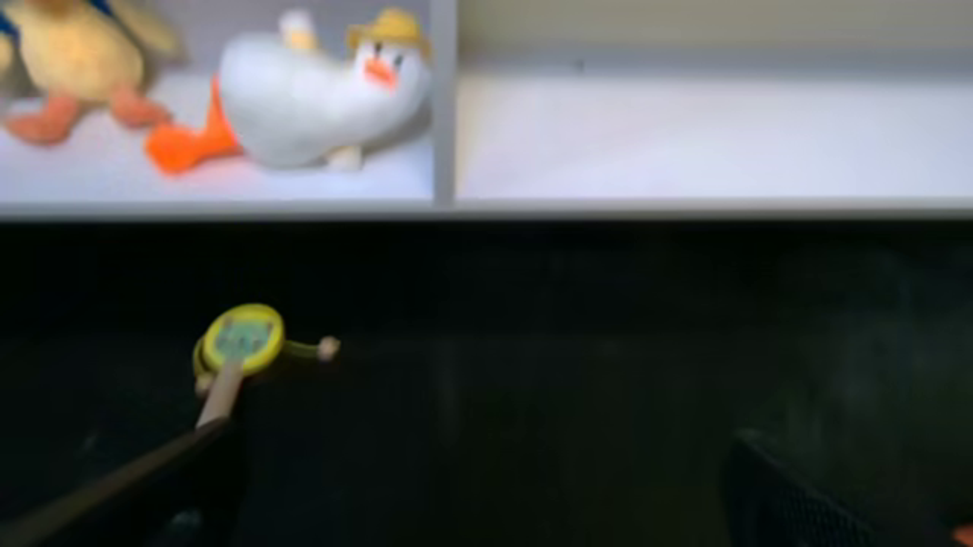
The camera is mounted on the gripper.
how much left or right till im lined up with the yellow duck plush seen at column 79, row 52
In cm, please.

left by 25.2 cm

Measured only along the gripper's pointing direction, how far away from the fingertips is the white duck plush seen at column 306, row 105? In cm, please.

20.6 cm

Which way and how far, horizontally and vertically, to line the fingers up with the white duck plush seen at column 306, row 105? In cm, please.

left by 10.0 cm; up by 2.9 cm

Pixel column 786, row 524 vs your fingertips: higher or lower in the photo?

lower

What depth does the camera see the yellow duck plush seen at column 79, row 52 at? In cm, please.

30.2 cm

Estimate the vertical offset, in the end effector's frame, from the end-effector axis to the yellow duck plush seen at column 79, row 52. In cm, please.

up by 5.2 cm

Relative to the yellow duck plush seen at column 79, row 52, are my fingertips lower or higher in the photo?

lower

